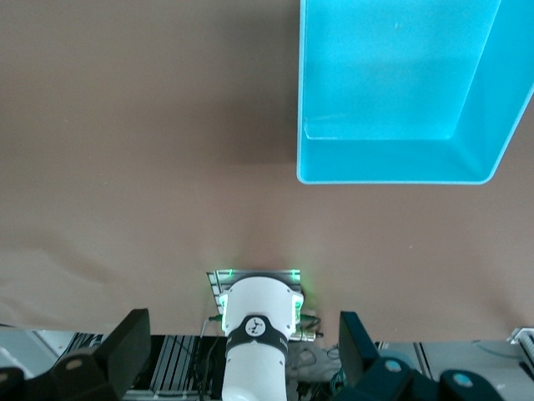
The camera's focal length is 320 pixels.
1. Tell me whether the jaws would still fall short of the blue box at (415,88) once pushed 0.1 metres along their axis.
yes
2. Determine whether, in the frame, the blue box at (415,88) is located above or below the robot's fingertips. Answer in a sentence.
The blue box at (415,88) appears above the robot's fingertips in the frame.
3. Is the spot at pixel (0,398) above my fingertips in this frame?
No.
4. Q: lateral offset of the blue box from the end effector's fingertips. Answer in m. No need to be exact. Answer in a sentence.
Taken left-right from the claw, the blue box is located 0.21 metres to the right.
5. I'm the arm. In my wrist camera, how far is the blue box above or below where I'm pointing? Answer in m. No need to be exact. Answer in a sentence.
For the arm to point straight at the blue box, its up/down shift in the gripper's own frame is 0.18 metres up.
